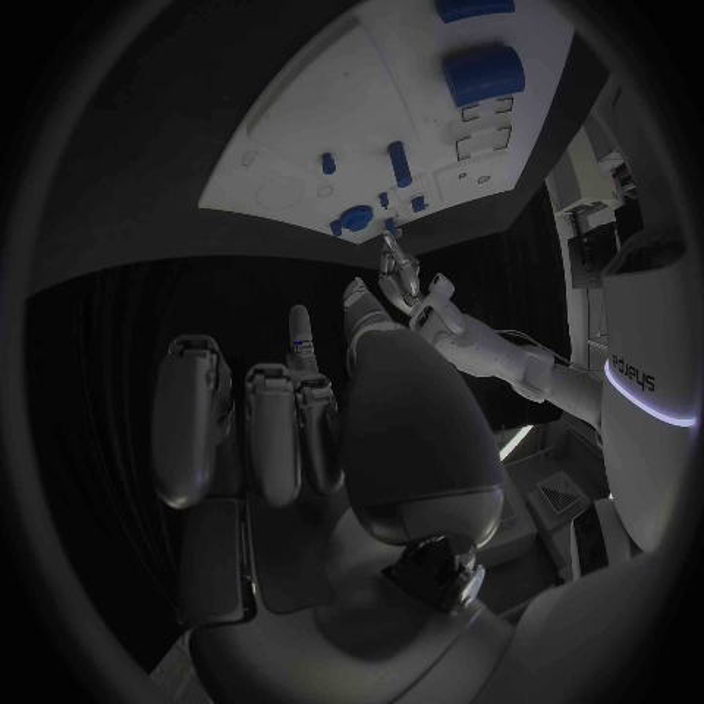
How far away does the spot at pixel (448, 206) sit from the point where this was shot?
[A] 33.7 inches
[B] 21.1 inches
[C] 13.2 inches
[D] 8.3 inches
C
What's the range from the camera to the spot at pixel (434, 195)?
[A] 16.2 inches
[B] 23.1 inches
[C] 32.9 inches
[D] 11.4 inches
D
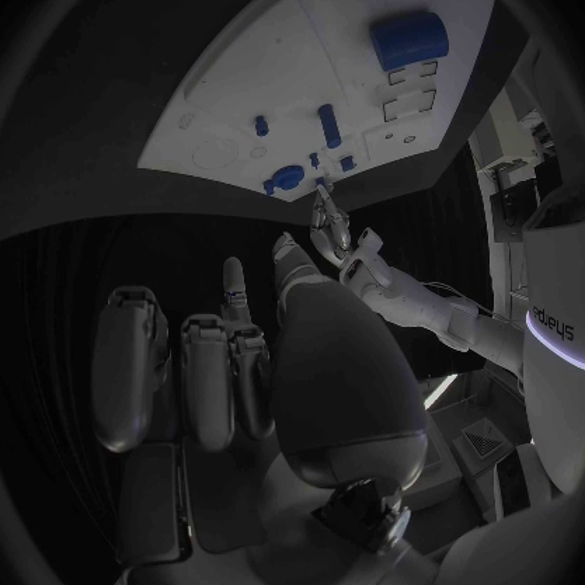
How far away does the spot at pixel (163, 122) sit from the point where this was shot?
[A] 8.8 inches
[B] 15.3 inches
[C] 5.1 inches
C
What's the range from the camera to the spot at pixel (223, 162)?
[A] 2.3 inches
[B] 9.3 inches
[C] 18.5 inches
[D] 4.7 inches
B
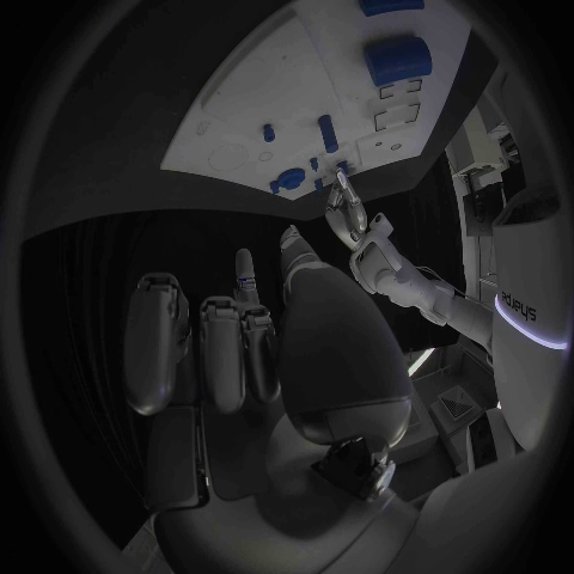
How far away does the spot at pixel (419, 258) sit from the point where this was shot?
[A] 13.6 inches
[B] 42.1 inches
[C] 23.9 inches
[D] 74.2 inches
B
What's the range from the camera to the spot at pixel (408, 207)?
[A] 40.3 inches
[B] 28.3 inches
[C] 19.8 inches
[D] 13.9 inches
A
